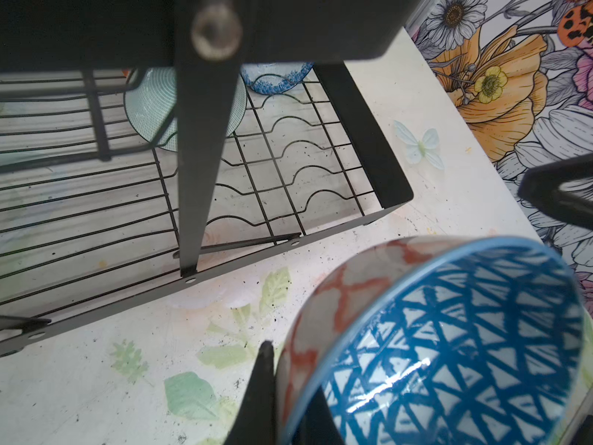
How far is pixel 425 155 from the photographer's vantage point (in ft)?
1.466

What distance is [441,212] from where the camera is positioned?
414 mm

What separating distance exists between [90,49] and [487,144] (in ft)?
2.361

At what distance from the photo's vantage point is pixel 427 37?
608 millimetres

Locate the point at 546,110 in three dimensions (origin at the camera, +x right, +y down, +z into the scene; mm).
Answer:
(463, -196, 483)

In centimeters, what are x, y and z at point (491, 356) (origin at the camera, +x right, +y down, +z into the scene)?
(8.2, 5.3, 11.2)

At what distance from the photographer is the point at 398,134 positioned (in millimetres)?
439

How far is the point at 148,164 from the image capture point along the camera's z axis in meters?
0.259

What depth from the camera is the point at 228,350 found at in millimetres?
240

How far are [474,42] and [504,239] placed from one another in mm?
675

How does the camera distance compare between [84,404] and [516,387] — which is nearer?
[516,387]

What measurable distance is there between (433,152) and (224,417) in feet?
1.569

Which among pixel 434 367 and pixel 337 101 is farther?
pixel 337 101

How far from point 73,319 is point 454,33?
789 mm

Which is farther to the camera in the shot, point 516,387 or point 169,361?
point 169,361

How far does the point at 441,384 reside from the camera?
12.2cm

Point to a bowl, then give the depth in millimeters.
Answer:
(457, 338), 119 millimeters

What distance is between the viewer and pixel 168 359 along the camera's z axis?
22.0cm
